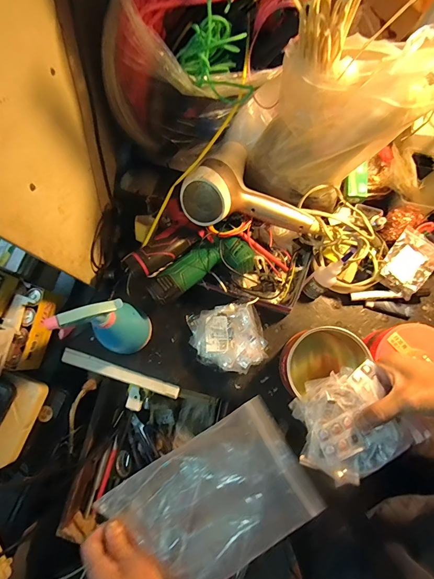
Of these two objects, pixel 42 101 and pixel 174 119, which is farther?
pixel 174 119

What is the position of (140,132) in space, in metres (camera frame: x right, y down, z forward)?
(-0.135, -0.277, 0.571)

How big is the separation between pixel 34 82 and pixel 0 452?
547mm

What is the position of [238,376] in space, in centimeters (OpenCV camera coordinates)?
(3.8, 15.3, 57.3)

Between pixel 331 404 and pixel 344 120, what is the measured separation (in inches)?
13.74

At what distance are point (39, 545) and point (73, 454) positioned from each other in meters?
0.338

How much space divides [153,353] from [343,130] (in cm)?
45.2

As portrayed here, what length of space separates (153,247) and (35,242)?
0.167 metres

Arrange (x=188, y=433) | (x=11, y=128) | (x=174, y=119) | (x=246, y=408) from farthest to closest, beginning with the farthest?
(x=188, y=433) > (x=174, y=119) > (x=246, y=408) > (x=11, y=128)

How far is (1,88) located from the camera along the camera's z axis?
1.007 feet

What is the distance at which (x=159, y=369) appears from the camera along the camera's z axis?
1.896 ft

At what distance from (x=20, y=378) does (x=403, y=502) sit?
0.637 metres

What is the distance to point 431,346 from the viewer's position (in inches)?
19.71

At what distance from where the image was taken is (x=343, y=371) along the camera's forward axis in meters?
0.424

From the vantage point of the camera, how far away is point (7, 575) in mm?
505

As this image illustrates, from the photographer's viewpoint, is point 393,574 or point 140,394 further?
point 140,394

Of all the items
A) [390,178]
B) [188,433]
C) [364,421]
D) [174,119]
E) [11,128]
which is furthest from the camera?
[188,433]

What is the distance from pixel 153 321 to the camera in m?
0.604

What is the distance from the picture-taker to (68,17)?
411mm

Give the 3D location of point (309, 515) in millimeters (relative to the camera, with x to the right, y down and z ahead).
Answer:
(108, 265, 381)

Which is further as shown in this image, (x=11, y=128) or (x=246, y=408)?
(x=246, y=408)

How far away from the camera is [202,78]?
1.351 ft

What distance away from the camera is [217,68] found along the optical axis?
1.406 ft
